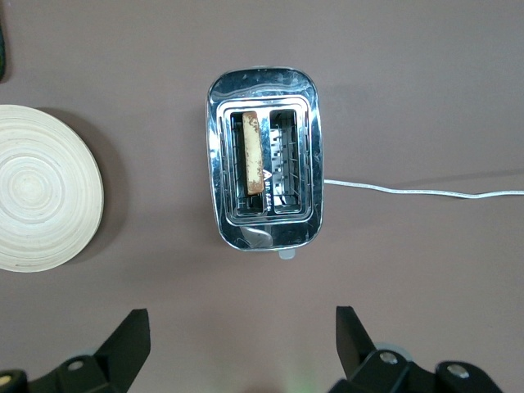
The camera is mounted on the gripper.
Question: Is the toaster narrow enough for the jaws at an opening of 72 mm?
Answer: no

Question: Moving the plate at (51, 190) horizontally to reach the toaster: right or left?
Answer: right

